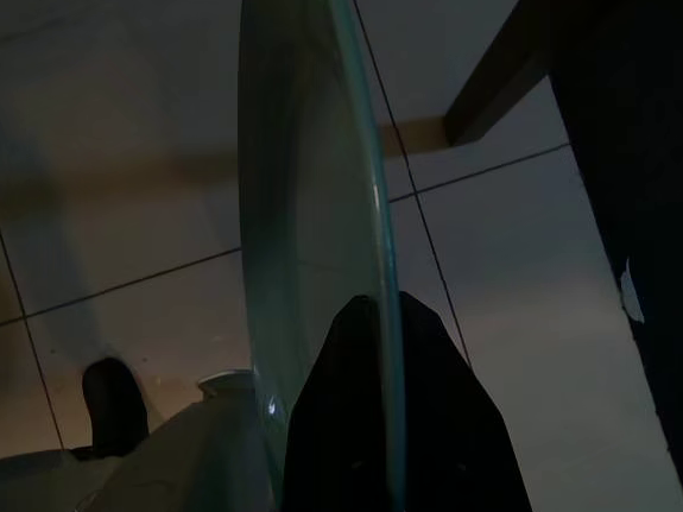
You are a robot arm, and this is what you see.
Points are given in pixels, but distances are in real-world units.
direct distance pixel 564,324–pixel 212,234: 529 mm
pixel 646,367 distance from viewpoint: 709 mm
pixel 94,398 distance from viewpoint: 662 mm
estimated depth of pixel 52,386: 681 mm
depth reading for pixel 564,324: 706 mm
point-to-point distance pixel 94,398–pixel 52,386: 73 mm
